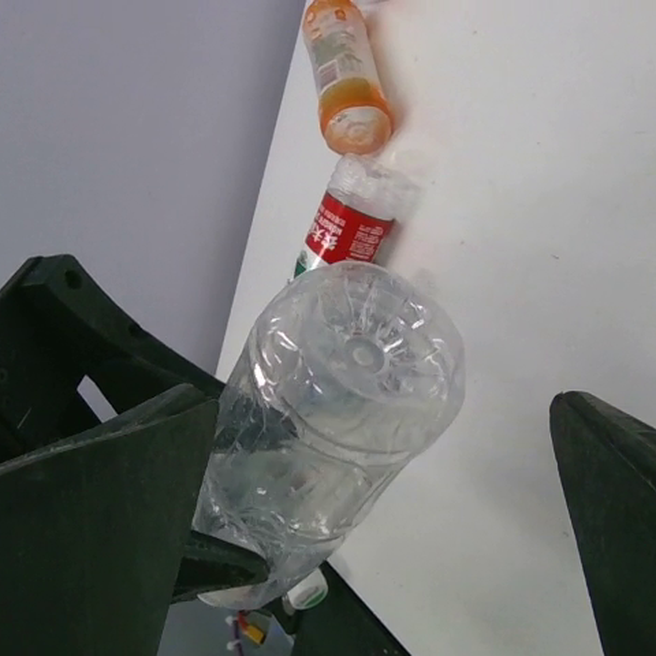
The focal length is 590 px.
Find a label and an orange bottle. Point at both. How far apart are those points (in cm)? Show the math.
Label: pixel (345, 238), depth ≈ 49.7 cm
Orange bottle: pixel (353, 103), depth ≈ 51.3 cm
Gap in the image plane ≈ 12.1 cm
Depth gap = 51.3 - 49.7 = 1.6 cm
Straight-line distance = sqrt(gap in the image plane^2 + depth gap^2) = sqrt(12.1^2 + 1.6^2) = 12.2 cm
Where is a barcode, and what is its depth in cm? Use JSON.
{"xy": [328, 74], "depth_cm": 53.8}
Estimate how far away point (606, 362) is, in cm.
33.9
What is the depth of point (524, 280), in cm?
39.7
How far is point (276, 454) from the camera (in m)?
0.174
